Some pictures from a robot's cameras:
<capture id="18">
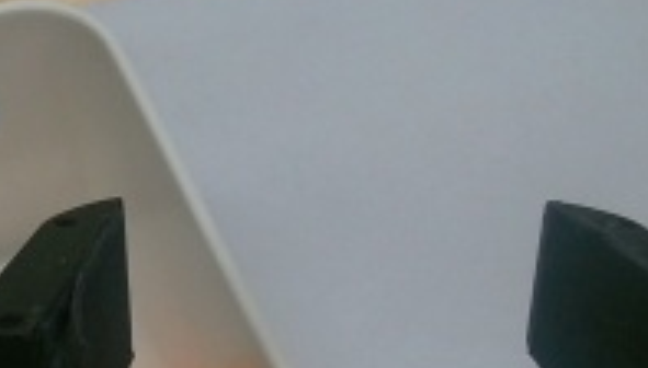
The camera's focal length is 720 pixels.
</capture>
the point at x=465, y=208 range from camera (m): 0.299
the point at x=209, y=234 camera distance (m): 0.151
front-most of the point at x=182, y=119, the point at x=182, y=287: point at x=182, y=287
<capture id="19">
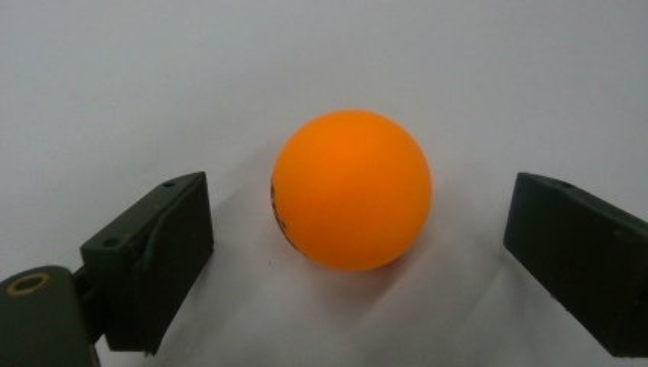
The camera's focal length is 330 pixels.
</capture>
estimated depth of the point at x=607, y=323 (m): 0.063
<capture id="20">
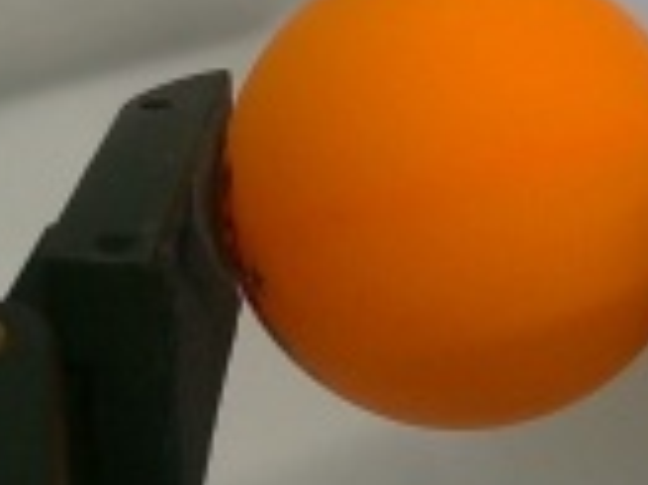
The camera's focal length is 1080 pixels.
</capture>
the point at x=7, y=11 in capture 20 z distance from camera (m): 0.202
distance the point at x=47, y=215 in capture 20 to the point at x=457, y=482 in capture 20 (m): 0.096
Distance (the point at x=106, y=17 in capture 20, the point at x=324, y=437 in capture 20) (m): 0.093
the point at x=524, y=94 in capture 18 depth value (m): 0.341
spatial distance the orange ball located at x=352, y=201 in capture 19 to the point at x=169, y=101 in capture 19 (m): 0.090
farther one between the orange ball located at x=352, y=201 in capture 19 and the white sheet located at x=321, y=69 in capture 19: white sheet
